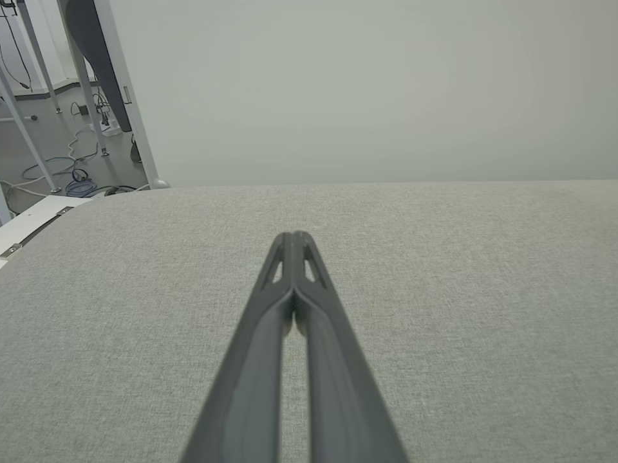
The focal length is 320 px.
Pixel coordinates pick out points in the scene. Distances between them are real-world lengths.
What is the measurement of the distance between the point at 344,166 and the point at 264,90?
231mm

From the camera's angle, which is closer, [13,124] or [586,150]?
[586,150]

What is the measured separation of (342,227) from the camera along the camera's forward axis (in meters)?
0.36

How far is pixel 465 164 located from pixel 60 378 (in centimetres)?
74.6

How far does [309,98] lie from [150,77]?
314mm

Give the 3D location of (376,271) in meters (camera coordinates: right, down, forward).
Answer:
(0.064, 0.037, 0.306)

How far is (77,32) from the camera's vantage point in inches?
33.41

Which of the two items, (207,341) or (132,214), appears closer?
(207,341)

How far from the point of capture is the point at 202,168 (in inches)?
27.43

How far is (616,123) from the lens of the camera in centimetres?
63.5

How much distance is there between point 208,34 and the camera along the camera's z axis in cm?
52.8

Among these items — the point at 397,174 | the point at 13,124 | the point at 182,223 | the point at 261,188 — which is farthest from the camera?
the point at 13,124

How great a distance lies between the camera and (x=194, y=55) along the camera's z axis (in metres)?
0.55

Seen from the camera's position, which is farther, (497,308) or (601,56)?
(601,56)

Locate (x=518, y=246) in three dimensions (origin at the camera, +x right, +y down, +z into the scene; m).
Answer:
(0.215, 0.015, 0.339)

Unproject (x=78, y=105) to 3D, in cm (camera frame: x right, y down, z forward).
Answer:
(-172.9, -95.3, 214.6)

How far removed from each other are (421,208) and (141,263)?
0.33 m

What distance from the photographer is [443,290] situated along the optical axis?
28.9cm

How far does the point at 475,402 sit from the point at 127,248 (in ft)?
1.15

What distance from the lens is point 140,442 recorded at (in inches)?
7.63

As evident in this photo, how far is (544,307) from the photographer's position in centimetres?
27.6

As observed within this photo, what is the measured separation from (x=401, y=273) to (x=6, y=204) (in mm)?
1184

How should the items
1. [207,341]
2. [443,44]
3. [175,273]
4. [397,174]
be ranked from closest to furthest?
1. [207,341]
2. [175,273]
3. [443,44]
4. [397,174]
